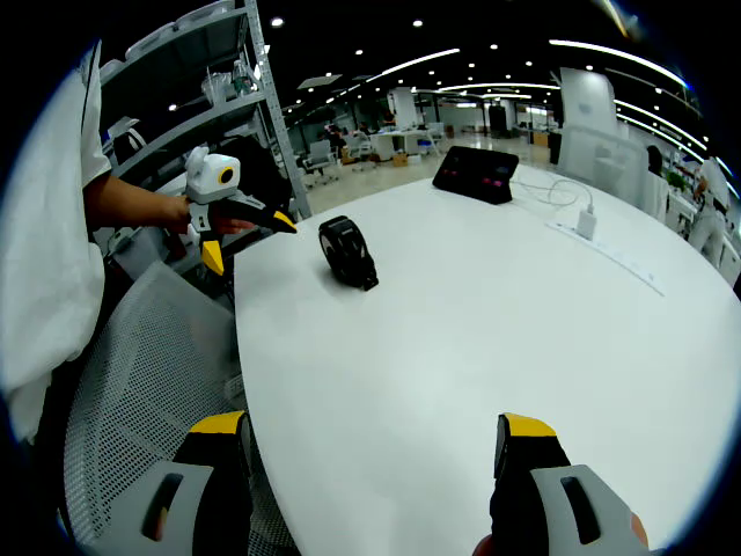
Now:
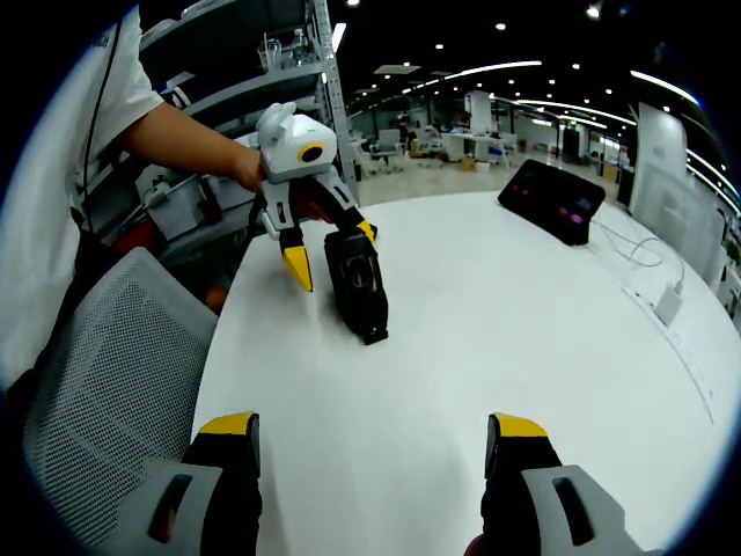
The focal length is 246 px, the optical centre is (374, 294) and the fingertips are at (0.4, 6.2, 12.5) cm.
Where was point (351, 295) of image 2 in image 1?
[349, 259]
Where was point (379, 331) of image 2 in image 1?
[371, 282]
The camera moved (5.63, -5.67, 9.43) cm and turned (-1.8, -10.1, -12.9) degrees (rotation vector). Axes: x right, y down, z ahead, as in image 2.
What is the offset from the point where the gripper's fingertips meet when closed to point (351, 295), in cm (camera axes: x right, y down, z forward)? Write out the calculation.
In image 1: (349, 259)
Lens distortion: small
Without the rotation = (349, 259) rotated by (1.8, 10.1, 12.9) degrees = (401, 251)
Shift in x = 401 − 351 = 50 px
Pixels from centre = 401 − 374 = 27 px
Depth = (focal length × move right − pixels from centre × move ahead) / shift = (246 × 5.63 − 27 × 9.43) / 50 = (1384.98 − 254.61) / 50 = 1130.37 / 50 = 22.6 cm
Right of the camera = (x − centre x) × depth / focal length = (351 − 374) × 22.6 / 246 = -2.1 cm
Down from the camera = (y − centre y) × depth / focal length = (295 − 294) × 22.6 / 246 = 0.1 cm
Offset = (right, down, depth) − fingertips = (-2.1, 0.1, 22.6) − (0.4, 6.2, 12.5) = (-2.5, -6.1, 10.1) cm
If I closed now, would that point be between the fingertips? no
